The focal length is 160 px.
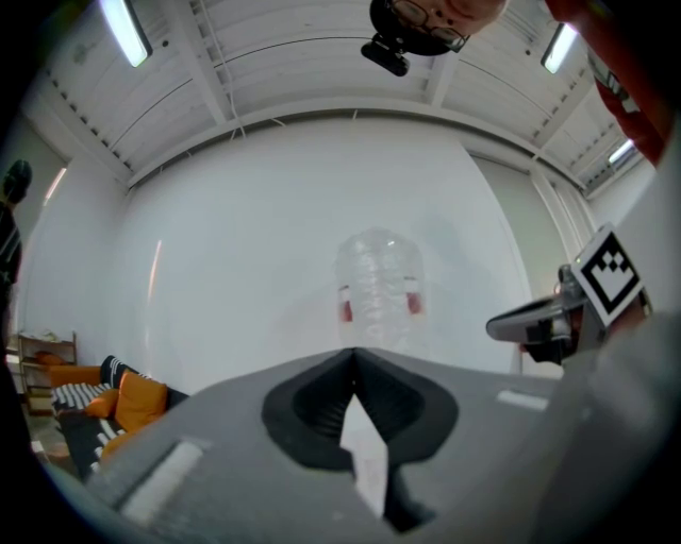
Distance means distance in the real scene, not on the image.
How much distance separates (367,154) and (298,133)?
26.11 inches

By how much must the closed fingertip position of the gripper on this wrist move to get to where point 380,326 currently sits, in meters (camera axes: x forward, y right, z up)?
(0.252, 0.071, -0.085)

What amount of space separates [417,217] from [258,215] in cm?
87.5

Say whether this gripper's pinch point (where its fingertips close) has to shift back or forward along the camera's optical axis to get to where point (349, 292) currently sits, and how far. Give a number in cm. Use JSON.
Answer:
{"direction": "forward", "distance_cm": 31.3}

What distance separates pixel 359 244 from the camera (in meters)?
0.439

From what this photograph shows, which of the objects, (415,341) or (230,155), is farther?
(230,155)

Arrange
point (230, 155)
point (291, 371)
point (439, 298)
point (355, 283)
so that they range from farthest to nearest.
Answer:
point (230, 155) → point (439, 298) → point (355, 283) → point (291, 371)

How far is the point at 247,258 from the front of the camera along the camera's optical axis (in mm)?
727

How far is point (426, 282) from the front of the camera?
684 millimetres

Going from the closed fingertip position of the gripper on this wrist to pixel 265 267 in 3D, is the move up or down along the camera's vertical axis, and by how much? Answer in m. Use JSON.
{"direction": "up", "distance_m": 0.060}

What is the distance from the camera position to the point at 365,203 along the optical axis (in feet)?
2.673

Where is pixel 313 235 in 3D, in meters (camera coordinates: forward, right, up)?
(0.759, -0.163, 0.163)

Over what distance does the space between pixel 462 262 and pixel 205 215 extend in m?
1.561

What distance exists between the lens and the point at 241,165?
96.6 cm

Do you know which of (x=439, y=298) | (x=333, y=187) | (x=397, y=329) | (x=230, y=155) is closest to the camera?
(x=397, y=329)

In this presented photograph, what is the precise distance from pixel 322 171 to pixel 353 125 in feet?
2.224

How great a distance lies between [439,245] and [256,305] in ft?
3.036

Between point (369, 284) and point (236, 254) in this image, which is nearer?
point (369, 284)

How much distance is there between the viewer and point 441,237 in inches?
29.70

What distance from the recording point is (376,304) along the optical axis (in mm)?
374

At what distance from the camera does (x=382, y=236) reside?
45.1cm

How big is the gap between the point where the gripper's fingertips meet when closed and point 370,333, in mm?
278

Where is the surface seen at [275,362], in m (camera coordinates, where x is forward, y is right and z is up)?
(0.585, -0.303, -0.400)

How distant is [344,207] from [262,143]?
3.391 ft

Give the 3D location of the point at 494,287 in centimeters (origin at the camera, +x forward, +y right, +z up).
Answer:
(67.5, 78.9, -10.1)

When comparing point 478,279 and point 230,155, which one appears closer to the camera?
point 478,279

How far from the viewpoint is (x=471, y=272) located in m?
0.699
